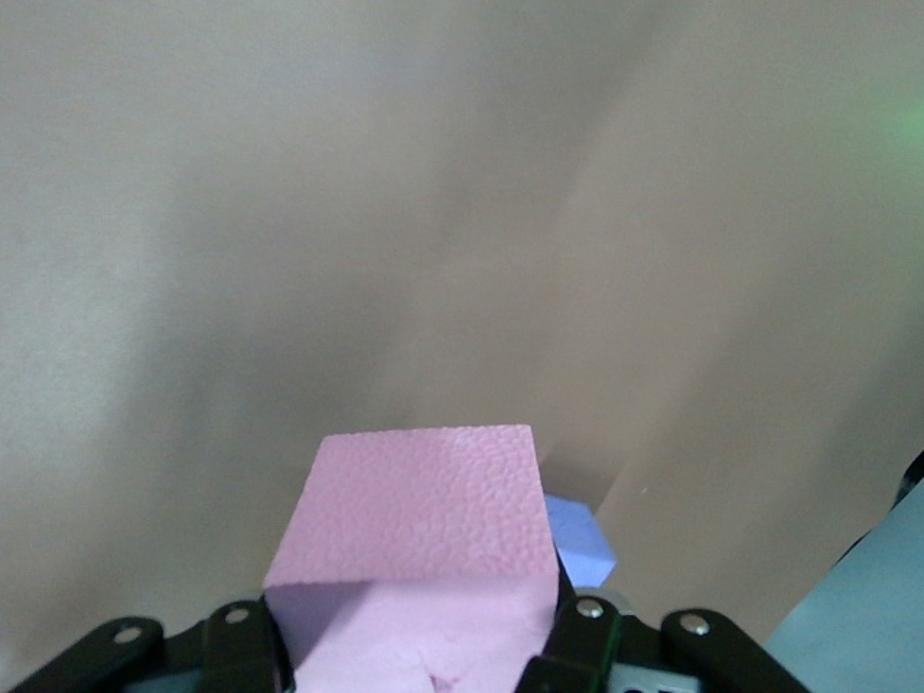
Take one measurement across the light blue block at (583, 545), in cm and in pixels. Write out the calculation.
Real size ≈ 6.3 cm
Endpoints: (565, 500), (599, 585)
Size in the image = sqrt((599 - 565)^2 + (585 - 500)^2) = 92 px
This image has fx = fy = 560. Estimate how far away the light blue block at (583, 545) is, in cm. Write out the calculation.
Depth = focal length * real size / size in the image = 560 * 6.3 / 92 = 38.3 cm
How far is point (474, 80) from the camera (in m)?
0.27
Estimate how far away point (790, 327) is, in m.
0.41
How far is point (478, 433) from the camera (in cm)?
15.7
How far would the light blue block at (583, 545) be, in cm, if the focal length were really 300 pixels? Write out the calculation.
Depth = focal length * real size / size in the image = 300 * 6.3 / 92 = 20.5 cm
